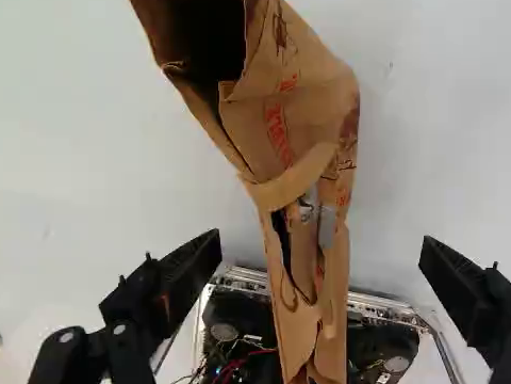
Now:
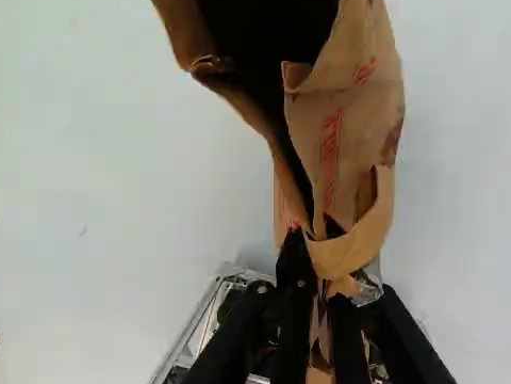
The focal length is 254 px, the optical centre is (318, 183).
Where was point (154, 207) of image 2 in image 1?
[115, 202]
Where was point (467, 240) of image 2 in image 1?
[491, 219]
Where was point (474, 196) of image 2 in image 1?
[503, 168]
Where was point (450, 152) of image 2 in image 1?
[477, 112]
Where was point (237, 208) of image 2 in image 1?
[211, 198]
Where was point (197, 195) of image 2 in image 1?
[161, 186]
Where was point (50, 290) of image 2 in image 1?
[34, 290]
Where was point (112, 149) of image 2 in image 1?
[47, 139]
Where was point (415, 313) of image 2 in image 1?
[426, 295]
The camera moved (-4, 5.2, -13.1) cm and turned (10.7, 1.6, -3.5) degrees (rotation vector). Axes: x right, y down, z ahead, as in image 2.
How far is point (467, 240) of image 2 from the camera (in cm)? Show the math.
Match in image 1: (491, 219)
Lens distortion: small
Without the rotation = (491, 219) rotated by (-10.7, -1.6, 3.5) degrees = (485, 279)
Parallax in y = 279 - 240 = 39 px
Pixels from centre = 279 - 183 = 96 px
Depth = (focal length · move down - pixels from centre · move ahead) / parallax = (254 · 5.2 - 96 · (-13.1)) / 39 = (1320.8 - (-1257.6)) / 39 = 2578.4 / 39 = 66.1 cm
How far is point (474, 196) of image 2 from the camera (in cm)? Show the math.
Match in image 1: (503, 168)
Lens distortion: small
Without the rotation = (503, 168) rotated by (-10.7, -1.6, 3.5) degrees = (493, 226)
Parallax in y = 226 - 196 = 30 px
Pixels from centre = 226 - 183 = 43 px
Depth = (focal length · move down - pixels from centre · move ahead) / parallax = (254 · 5.2 - 43 · (-13.1)) / 30 = (1320.8 - (-563.3)) / 30 = 1884.1 / 30 = 62.8 cm
